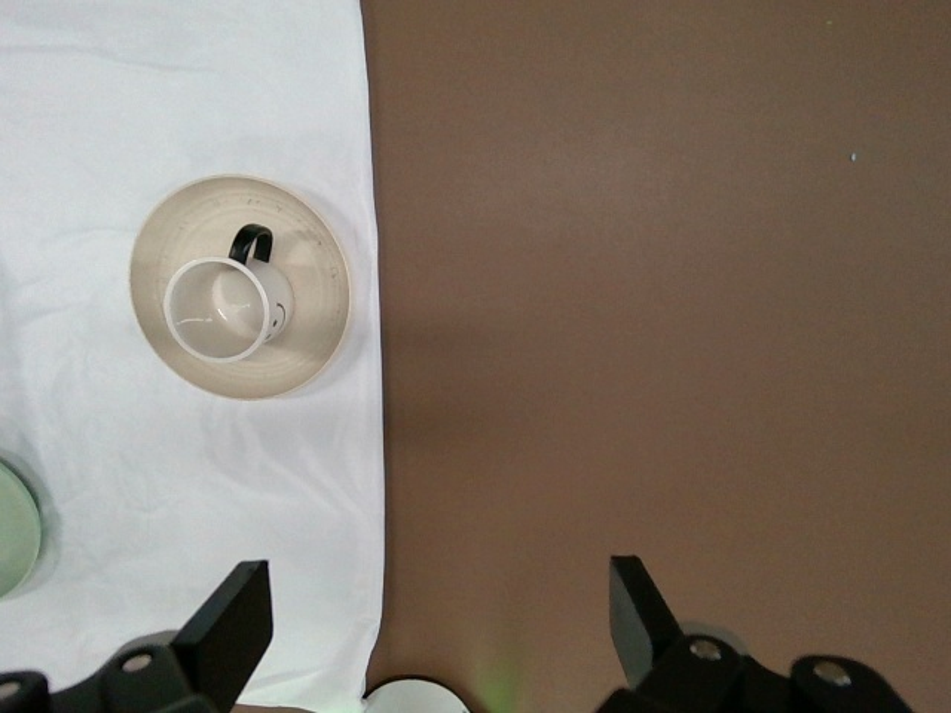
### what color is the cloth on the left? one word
White

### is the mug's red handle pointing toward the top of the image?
It points up, but the handle is black

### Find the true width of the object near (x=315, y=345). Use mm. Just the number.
222

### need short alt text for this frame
Mug on a plate, seen from above between gripper fingers

